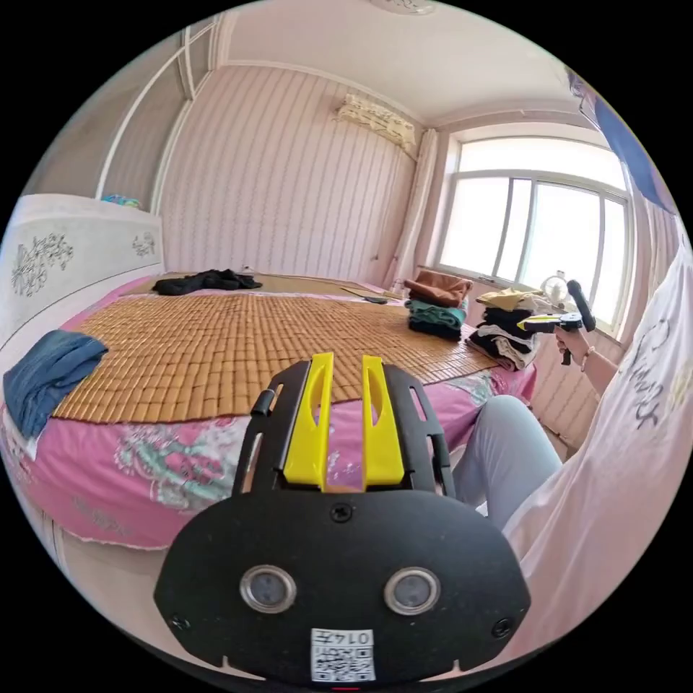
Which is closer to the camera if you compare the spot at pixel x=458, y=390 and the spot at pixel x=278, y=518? spot at pixel x=278, y=518
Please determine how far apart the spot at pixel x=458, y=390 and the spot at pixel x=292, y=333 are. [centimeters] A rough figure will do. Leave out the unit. 55
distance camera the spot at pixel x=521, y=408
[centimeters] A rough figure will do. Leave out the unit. 45
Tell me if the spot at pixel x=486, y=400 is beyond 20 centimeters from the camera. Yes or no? Yes.
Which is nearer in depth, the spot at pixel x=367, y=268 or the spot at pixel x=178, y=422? spot at pixel x=178, y=422
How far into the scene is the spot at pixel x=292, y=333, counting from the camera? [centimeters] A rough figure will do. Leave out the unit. 65
